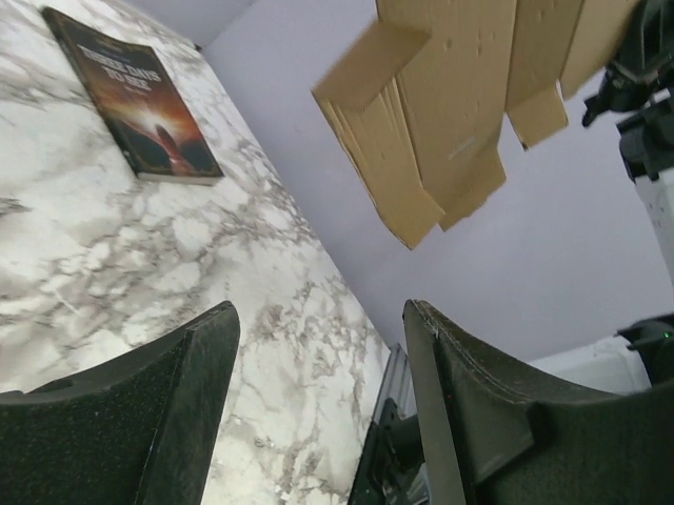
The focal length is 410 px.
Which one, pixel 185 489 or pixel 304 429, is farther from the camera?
pixel 304 429

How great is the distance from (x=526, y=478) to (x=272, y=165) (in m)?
0.872

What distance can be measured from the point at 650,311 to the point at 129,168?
2.814ft

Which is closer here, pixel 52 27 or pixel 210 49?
pixel 52 27

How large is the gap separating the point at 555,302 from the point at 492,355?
78.1cm

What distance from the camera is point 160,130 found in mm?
490

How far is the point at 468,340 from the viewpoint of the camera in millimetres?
102

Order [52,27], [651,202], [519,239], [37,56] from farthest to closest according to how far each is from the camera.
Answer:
[519,239], [651,202], [52,27], [37,56]

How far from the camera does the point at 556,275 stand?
2.522ft

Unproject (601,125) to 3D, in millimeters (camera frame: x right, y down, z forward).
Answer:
(460, -233, 719)

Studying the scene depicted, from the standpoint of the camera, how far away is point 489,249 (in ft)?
2.603

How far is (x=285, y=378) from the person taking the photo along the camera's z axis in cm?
46.5

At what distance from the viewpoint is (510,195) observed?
771 mm

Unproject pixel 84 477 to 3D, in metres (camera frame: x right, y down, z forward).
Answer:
(-0.039, 0.033, 0.062)

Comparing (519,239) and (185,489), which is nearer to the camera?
(185,489)

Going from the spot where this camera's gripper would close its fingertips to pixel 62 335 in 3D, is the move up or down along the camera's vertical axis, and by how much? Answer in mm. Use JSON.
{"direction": "down", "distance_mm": 32}

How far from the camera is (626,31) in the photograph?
0.341 meters

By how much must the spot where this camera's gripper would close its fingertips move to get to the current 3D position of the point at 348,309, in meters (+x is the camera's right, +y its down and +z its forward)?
(0.020, 0.077, 0.612)

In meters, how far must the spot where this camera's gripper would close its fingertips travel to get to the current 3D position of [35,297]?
0.220

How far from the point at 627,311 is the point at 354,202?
1.801ft

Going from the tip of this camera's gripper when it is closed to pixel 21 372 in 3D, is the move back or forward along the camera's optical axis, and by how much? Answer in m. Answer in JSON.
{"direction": "forward", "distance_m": 0.083}

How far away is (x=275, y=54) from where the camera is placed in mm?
855

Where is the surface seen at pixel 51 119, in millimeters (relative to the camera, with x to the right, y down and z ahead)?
(-254, -122, 358)

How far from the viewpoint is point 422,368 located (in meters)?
0.120

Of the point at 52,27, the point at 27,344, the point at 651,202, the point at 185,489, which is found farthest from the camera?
the point at 651,202

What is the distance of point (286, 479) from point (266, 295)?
0.220m

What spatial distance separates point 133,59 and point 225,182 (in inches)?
7.48
